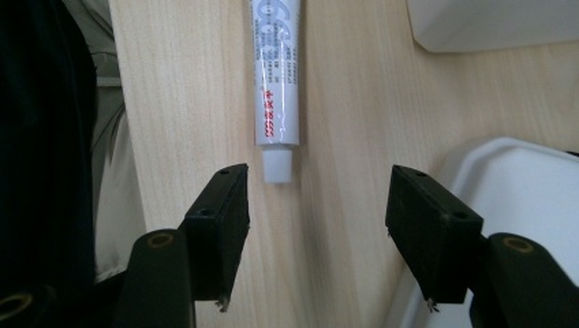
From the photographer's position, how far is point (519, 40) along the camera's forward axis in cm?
14.4

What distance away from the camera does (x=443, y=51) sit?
152 mm

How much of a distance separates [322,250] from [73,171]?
19.4cm

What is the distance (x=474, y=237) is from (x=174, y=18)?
0.552 ft

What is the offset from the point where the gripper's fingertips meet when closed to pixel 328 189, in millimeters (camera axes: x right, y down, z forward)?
(12, 7, 47)

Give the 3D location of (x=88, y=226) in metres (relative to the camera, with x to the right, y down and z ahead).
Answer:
(-0.158, 0.049, 0.232)

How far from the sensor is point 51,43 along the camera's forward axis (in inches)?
8.42

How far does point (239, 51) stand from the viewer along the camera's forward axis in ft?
0.522

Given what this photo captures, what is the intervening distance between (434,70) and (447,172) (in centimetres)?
5.5

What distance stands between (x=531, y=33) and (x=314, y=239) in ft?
0.466

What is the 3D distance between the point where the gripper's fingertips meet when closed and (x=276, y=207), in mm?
53

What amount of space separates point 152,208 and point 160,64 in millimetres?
77

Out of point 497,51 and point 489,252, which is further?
point 497,51

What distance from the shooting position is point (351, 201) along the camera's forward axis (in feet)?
0.524

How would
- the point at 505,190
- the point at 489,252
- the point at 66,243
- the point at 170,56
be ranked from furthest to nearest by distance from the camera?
1. the point at 66,243
2. the point at 170,56
3. the point at 505,190
4. the point at 489,252

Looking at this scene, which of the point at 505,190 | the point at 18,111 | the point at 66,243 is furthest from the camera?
the point at 66,243

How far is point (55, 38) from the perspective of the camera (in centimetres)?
21.6

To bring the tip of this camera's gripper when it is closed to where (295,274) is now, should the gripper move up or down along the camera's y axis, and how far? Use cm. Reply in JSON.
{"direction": "down", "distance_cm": 5.3}

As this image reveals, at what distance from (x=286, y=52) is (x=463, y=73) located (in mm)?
97

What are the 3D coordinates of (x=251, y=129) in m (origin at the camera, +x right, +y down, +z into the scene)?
(-0.020, -0.019, 0.159)

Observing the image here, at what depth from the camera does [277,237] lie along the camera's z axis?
160 mm

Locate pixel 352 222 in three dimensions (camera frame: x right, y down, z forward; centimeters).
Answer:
(3.4, 3.1, 16.0)

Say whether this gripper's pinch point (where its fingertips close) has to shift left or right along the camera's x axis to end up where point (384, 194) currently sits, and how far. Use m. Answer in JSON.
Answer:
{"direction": "right", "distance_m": 0.043}

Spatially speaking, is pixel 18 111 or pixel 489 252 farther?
pixel 18 111

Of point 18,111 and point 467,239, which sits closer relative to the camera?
point 467,239

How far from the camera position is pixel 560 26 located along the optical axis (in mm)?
130

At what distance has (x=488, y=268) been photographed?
0.203ft
